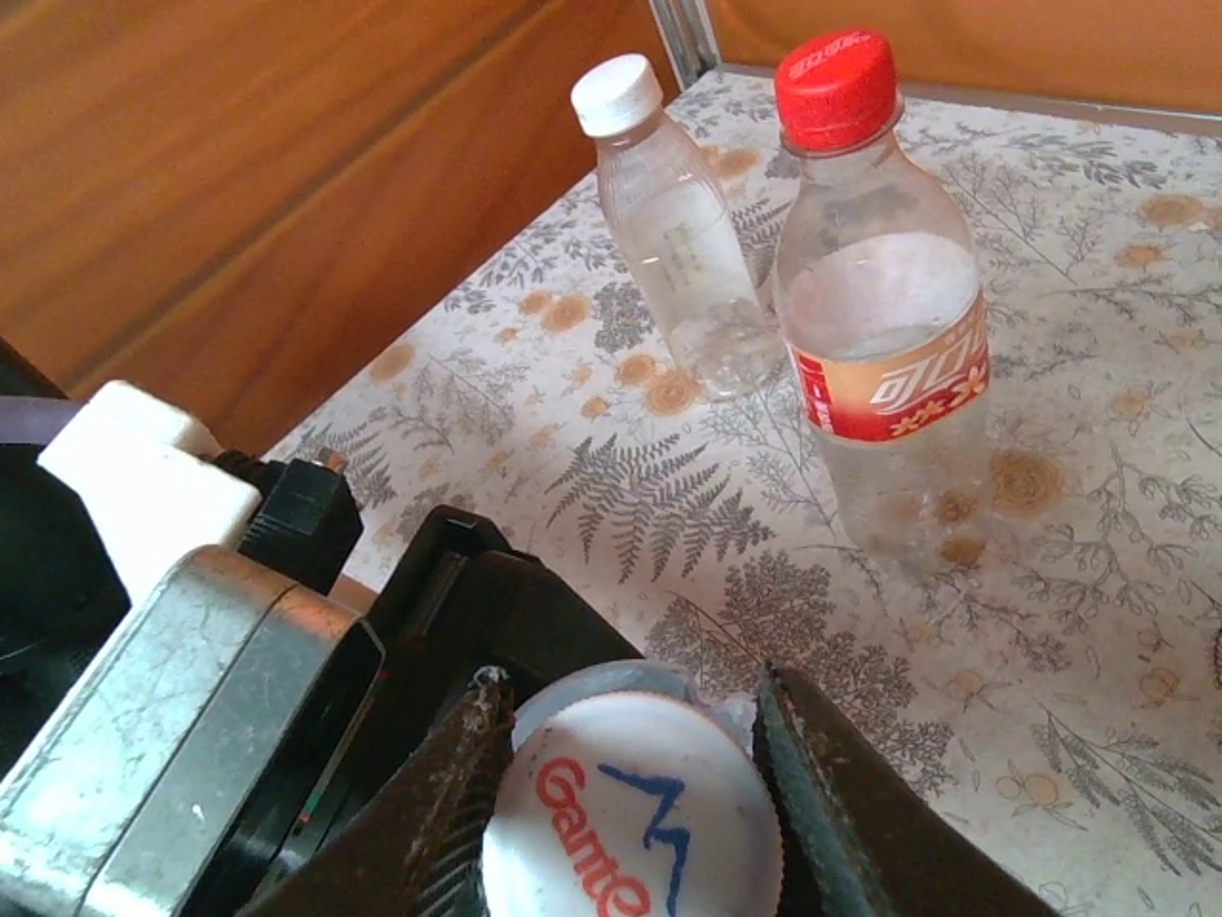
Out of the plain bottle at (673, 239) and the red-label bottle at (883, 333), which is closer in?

The red-label bottle

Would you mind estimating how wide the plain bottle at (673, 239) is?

Around 5.7 centimeters

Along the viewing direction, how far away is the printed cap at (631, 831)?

Around 7.1 centimeters

